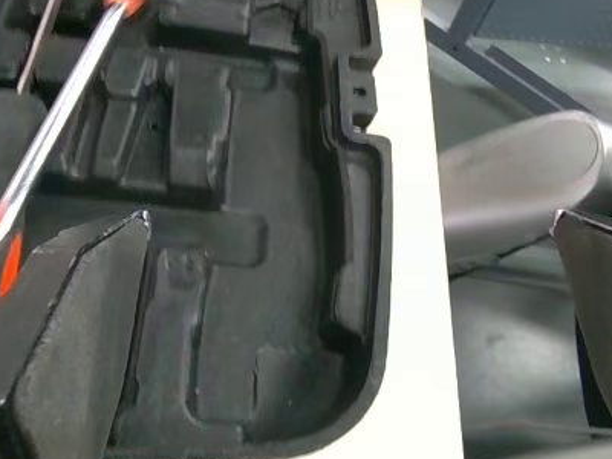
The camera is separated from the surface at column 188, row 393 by 6 inches.
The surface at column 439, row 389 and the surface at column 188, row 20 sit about 6 inches from each other.
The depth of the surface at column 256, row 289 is 7 inches.
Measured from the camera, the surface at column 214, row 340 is 7 inches away.
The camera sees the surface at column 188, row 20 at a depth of 9 inches.
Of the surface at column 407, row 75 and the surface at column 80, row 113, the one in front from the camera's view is the surface at column 80, row 113.
